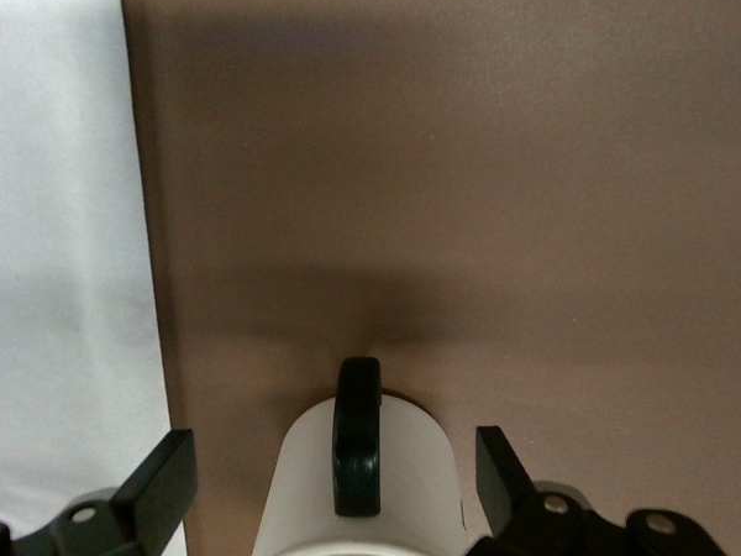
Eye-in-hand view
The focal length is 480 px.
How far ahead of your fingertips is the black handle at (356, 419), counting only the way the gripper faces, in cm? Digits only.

0.9

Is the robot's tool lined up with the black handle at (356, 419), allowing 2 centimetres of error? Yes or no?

yes

